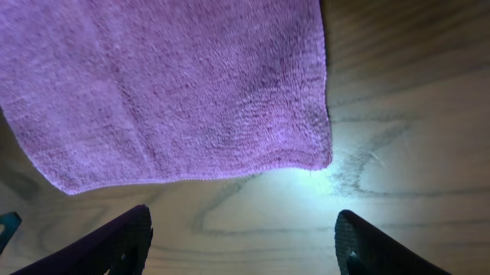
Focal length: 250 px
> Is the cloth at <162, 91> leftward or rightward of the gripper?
Left
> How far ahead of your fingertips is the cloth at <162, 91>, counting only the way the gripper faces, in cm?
10.1 centimetres
